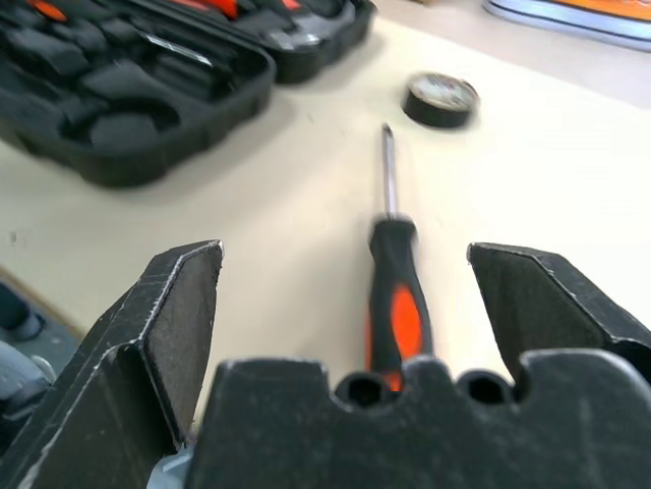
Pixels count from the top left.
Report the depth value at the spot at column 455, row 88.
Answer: 0.291m
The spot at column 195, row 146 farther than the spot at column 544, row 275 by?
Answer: 0.148m
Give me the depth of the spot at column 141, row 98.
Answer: 0.224m
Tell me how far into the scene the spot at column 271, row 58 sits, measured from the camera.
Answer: 0.263m
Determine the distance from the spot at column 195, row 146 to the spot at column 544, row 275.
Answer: 0.194m
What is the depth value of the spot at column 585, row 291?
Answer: 0.068m
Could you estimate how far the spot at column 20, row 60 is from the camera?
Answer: 0.243m
